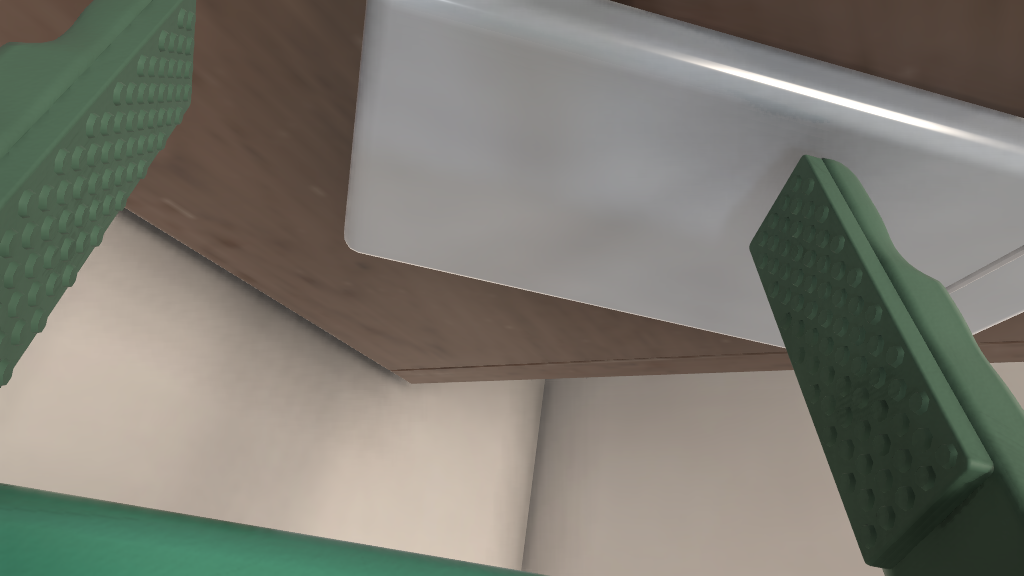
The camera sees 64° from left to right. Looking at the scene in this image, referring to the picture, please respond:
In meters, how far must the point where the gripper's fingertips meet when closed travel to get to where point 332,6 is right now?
0.045

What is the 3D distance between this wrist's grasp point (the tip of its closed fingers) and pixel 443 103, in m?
0.021

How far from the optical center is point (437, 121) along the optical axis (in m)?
0.165

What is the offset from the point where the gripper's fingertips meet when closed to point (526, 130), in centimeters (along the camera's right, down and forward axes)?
(0.4, -0.4, 2.0)

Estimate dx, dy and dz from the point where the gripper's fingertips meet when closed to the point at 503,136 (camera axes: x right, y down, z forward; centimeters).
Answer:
(0.0, -0.3, 2.3)

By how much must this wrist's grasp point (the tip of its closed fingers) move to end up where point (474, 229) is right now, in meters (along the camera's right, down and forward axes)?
(-0.008, 0.013, 0.060)

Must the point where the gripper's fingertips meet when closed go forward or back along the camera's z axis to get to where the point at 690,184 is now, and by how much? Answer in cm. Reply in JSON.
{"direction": "forward", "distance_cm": 2.9}

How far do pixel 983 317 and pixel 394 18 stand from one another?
0.543ft

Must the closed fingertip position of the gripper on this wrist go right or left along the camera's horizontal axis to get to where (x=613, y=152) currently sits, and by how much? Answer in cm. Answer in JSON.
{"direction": "right", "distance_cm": 2.2}

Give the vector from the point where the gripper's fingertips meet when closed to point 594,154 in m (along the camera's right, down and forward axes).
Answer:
(0.018, 0.000, 0.024)

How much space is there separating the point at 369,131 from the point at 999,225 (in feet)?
0.436

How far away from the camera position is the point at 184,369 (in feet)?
0.910

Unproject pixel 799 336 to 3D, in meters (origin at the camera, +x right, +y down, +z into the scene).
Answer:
(0.047, 0.008, 0.134)

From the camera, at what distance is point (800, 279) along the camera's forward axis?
13.7cm

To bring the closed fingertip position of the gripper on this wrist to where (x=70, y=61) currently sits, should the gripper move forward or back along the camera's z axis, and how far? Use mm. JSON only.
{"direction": "back", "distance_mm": 44}

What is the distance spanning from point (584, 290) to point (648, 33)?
96 millimetres

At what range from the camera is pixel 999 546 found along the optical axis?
90mm

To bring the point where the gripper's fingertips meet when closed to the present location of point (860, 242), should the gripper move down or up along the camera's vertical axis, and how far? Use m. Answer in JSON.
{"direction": "down", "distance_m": 0.021}

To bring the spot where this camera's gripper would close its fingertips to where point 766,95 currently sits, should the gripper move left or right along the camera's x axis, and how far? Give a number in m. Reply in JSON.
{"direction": "right", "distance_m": 0.047}

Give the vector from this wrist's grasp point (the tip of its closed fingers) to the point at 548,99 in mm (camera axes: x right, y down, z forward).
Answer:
(8, -8, 10)
